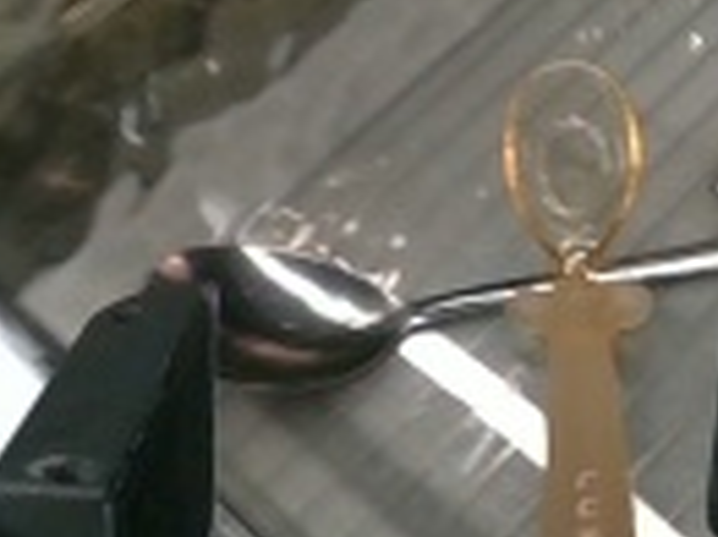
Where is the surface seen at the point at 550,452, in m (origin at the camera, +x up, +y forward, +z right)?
(-0.034, 0.218, 0.035)

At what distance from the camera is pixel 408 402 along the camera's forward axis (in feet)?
0.777

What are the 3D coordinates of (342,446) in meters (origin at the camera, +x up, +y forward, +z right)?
(-0.035, 0.234, -0.003)

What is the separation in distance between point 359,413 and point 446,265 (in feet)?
0.125

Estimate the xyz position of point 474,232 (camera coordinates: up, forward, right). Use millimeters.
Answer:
(8, 256, 24)

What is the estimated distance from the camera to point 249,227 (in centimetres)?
26.6

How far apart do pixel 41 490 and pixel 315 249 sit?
19.1cm

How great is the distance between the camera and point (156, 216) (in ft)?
0.807

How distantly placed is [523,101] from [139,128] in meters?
0.091

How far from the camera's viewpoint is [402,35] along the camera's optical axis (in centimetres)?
26.9

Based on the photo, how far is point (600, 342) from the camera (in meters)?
0.230

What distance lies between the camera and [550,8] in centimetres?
28.7

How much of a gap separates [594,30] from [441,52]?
36 mm

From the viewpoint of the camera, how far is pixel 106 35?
222mm

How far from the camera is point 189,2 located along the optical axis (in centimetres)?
22.1

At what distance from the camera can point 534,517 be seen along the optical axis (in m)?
0.219
